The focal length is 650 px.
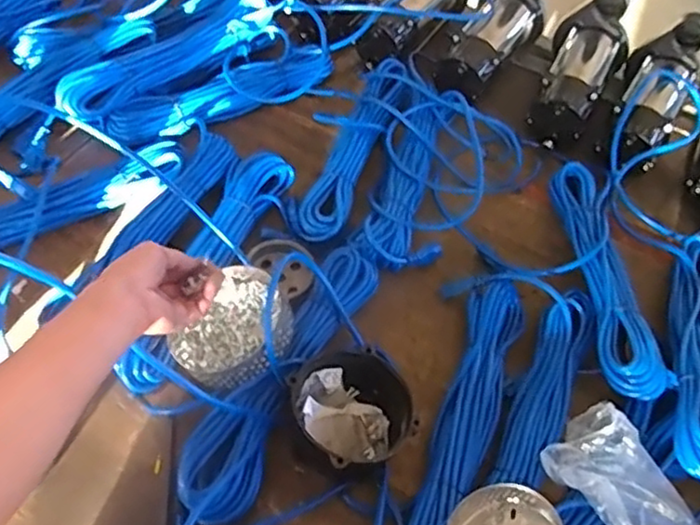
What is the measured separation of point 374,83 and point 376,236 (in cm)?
30.8

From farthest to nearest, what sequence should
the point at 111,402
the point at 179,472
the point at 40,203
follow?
the point at 40,203 → the point at 111,402 → the point at 179,472

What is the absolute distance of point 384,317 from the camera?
0.793 m

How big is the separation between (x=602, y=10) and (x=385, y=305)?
0.635 metres

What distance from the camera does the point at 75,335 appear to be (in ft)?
1.619

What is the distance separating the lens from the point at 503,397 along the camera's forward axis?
0.752m

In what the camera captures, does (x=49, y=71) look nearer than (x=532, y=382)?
No

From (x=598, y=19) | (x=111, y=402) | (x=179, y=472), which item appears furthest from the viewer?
(x=598, y=19)

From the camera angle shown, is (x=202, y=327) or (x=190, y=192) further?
(x=190, y=192)

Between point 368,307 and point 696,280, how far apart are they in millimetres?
432

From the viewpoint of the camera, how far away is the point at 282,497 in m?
0.696

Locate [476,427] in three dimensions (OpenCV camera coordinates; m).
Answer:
(0.140, 0.183, 0.716)

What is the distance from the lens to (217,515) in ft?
2.119

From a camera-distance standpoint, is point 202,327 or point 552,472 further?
point 202,327

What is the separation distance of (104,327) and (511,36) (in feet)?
2.802

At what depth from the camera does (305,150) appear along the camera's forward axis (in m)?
1.002

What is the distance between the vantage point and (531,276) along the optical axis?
81.4 cm

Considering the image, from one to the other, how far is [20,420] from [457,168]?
71.8 cm

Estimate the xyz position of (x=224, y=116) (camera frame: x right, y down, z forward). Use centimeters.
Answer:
(-18.9, -22.0, 98.5)

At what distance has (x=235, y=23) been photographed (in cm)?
99.8

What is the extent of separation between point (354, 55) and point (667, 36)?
1.647 feet

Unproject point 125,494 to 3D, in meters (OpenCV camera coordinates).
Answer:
(-0.234, 0.243, 0.682)

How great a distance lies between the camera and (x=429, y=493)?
2.163ft
